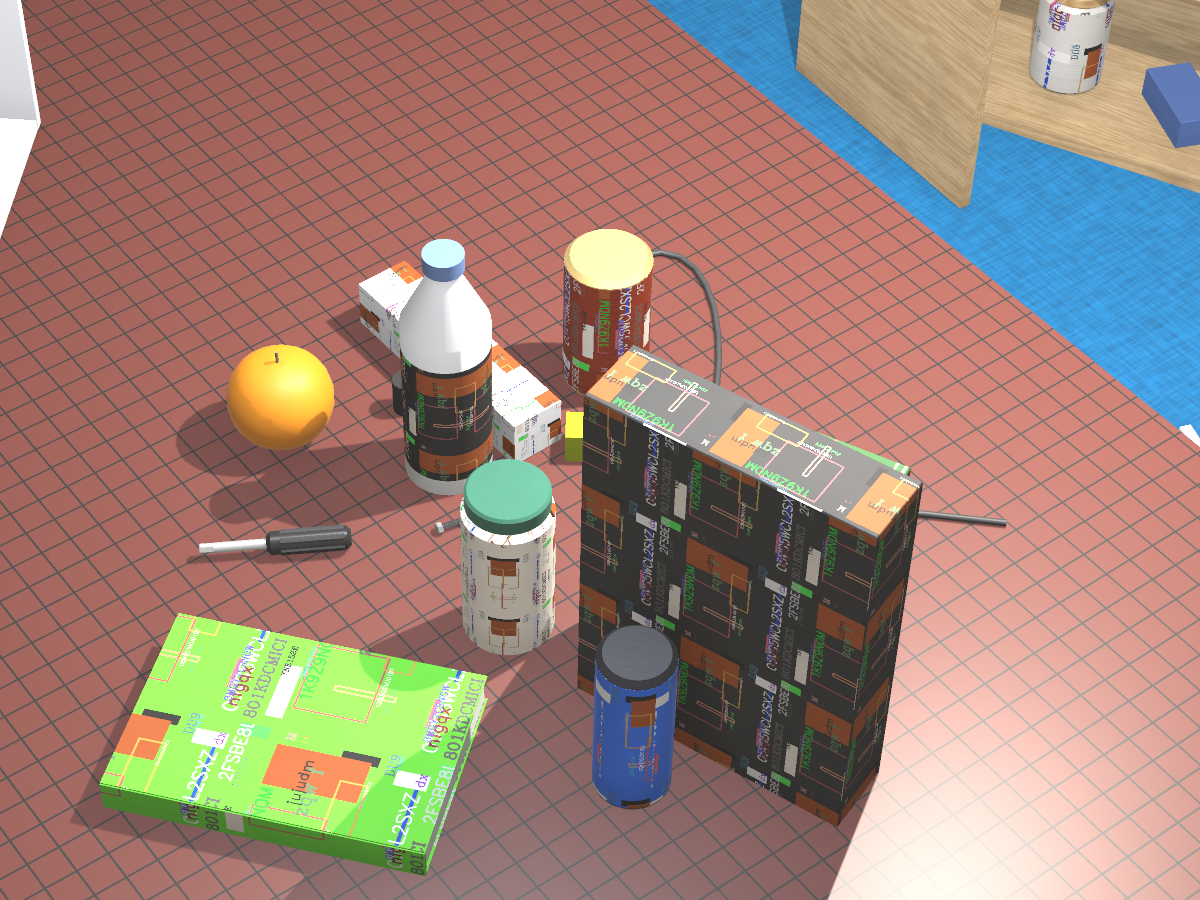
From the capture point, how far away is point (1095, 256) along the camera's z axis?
3.119m

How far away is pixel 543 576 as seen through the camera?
72.90 inches

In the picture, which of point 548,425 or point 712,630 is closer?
point 712,630

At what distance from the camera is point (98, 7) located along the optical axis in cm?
240.4

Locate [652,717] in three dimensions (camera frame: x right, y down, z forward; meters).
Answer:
(0.033, 0.170, 1.740)

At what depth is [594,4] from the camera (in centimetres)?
242.2

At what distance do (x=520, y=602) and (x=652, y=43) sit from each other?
70.7 centimetres

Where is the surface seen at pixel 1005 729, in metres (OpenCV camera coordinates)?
(0.277, 0.191, 1.865)

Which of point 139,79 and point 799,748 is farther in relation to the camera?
point 139,79

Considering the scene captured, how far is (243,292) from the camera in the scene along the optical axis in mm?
2153

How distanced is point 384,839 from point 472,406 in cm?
34.2

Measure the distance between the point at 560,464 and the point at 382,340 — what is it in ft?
0.618

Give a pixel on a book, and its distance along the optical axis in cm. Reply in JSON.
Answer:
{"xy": [297, 743], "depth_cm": 181.3}

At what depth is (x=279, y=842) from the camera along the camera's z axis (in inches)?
70.27

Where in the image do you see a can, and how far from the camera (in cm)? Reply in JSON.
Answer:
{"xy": [604, 303], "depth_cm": 200.1}

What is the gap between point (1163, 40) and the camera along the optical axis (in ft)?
11.029

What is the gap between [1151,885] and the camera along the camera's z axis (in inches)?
70.00

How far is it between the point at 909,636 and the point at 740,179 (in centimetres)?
50.1

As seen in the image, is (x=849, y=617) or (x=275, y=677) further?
(x=275, y=677)
